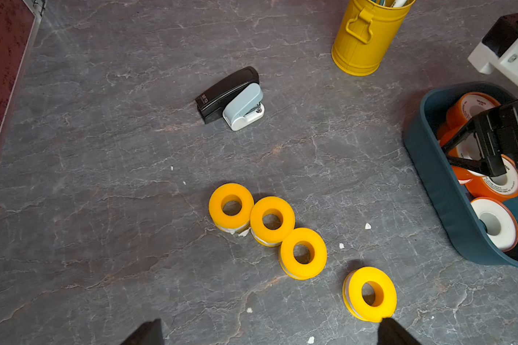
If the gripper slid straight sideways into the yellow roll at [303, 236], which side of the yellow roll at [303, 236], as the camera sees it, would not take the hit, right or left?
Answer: right
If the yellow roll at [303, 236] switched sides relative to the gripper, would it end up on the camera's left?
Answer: yes
